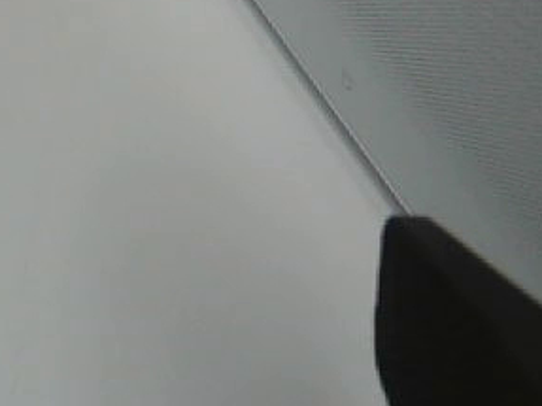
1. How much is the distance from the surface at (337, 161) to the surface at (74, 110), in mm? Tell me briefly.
roughly 127 millimeters
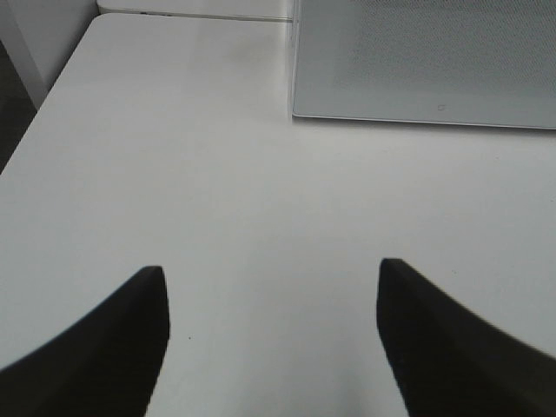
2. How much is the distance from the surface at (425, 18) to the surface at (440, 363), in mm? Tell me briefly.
roughly 405 millimeters
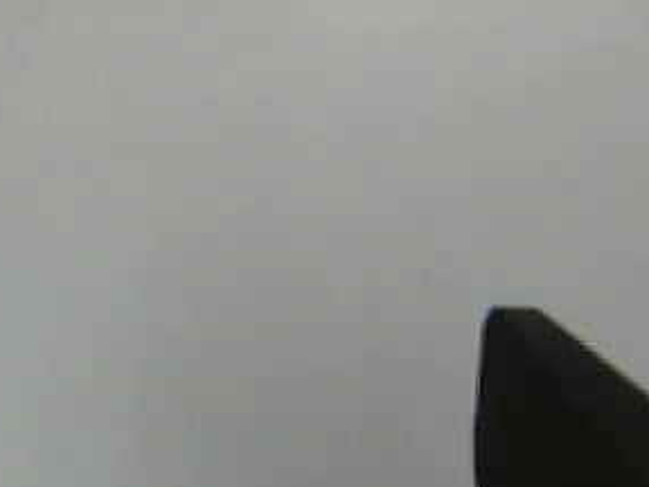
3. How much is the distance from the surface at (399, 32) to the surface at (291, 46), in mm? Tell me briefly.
roughly 54 millimeters
